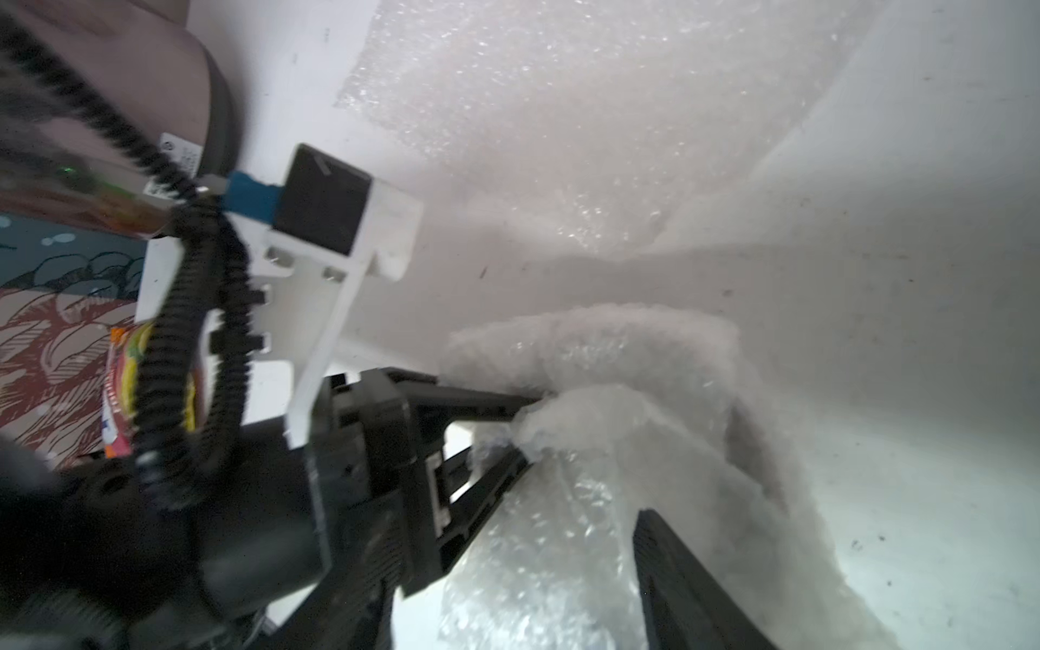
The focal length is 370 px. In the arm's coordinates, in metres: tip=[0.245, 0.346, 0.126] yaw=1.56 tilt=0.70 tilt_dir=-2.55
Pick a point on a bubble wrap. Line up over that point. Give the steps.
Bubble wrap: at (593, 109)
Going straight down, the gripper lands at: (607, 443)
Error right in the picture ≈ -0.003 m
Error up in the picture ≈ 0.173 m
Picture right, in the arm's axes = (cos(yaw), sin(yaw)) = (cos(1.56), sin(1.56)) = (0.011, 1.000)
Picture up, in the arm's axes = (-sin(yaw), cos(yaw)) = (-1.000, 0.011)
Move = error right × picture right + error up × picture up = -0.003 × (0.011, 1.000) + 0.173 × (-1.000, 0.011) = (-0.173, -0.001) m
Target = tip + move = (0.245, 0.346) + (-0.173, -0.001) = (0.072, 0.345) m
Distance to move = √((-0.173)² + (-0.001)²) = 0.173 m
Lined up to begin with (within 0.02 m)? 0.173 ≥ 0.02, so no
